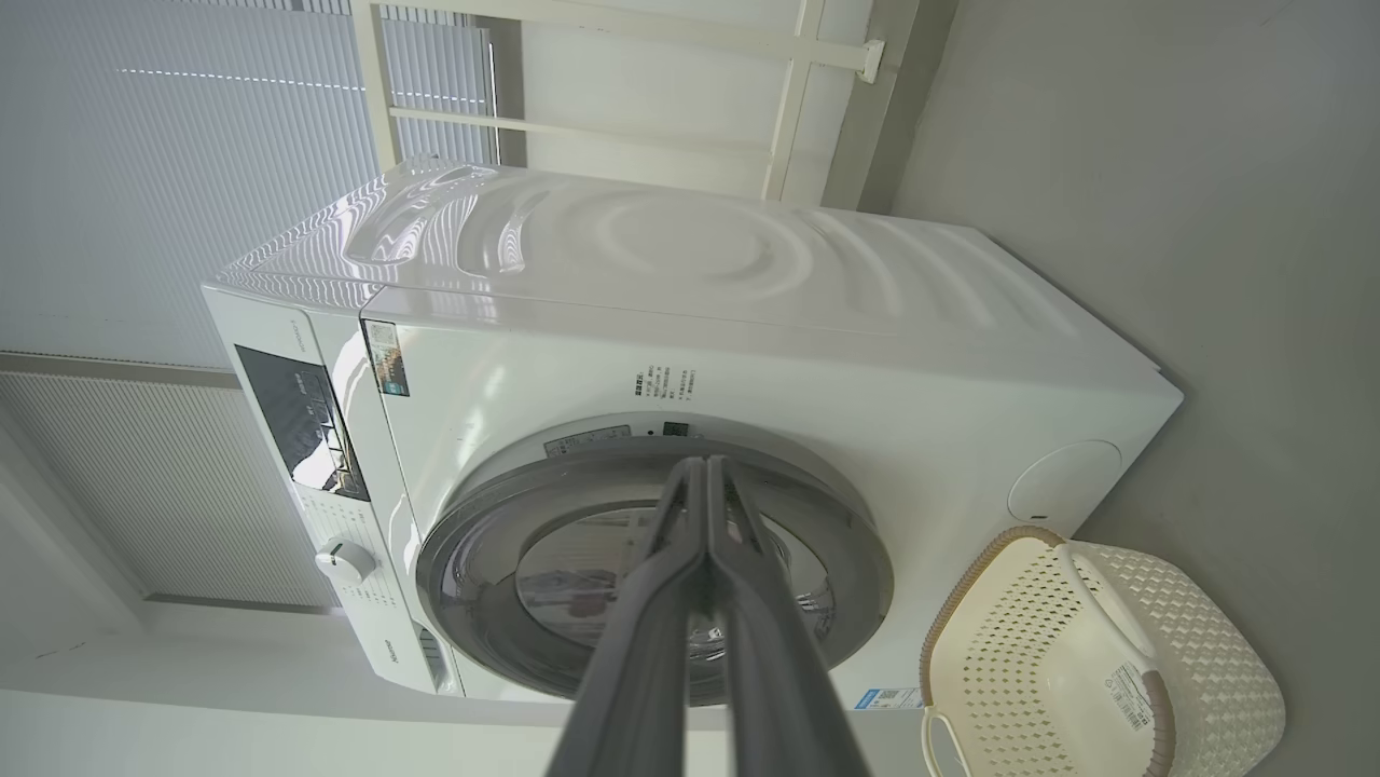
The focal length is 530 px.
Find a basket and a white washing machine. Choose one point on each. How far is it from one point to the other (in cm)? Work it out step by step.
Basket: pixel (1065, 692), depth ≈ 55.9 cm
White washing machine: pixel (514, 332), depth ≈ 37.7 cm
Offset in the image plane ≈ 63.9 cm
Depth offset = 55.9 − 37.7 = 18.2 cm
Total distance = √(offset in the image plane² + depth offset²) = √(63.9² + 18.2²) = 66.4 cm
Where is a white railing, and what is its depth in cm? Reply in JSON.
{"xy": [802, 50], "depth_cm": 102.1}
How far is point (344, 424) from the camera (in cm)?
43.5
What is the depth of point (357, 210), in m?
0.510
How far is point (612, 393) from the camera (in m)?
0.409
